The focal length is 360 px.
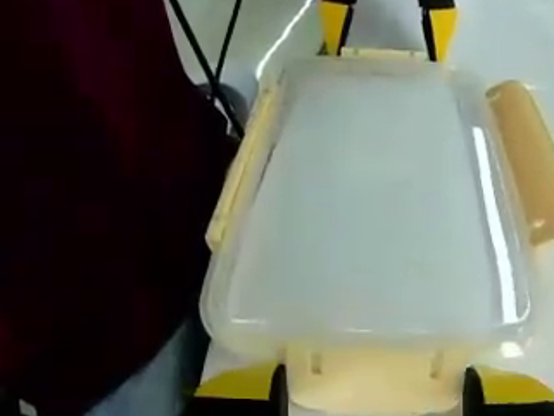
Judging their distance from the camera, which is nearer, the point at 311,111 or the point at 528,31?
the point at 311,111

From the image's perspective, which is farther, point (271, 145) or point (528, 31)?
point (528, 31)

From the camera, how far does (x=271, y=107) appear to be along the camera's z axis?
0.708 ft

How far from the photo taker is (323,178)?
0.181 m

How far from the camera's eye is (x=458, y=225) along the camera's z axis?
0.150 metres

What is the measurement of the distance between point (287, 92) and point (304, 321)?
154 mm

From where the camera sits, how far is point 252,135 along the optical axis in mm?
196

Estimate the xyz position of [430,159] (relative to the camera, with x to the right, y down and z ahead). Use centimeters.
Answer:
(7.9, -2.6, 17.7)

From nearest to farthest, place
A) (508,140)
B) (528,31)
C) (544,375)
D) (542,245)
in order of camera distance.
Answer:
1. (544,375)
2. (542,245)
3. (508,140)
4. (528,31)

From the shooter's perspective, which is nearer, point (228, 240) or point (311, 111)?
point (228, 240)

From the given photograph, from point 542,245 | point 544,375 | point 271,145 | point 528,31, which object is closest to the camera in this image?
point 544,375

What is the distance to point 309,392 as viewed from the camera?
11.2 centimetres

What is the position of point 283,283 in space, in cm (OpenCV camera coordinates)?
(0.2, 3.1, 14.7)

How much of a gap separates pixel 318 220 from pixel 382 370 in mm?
75

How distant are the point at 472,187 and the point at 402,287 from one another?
2.66 inches

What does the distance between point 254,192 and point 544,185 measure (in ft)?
0.444

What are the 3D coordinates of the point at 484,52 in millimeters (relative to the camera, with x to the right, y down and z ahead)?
(169, -138, 256)

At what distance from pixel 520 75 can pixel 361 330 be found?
0.244 metres

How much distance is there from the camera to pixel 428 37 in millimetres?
223

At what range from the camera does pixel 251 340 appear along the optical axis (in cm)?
13.3

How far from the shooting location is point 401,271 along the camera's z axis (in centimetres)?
14.1

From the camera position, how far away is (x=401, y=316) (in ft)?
0.423

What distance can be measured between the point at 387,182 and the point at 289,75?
0.119 metres
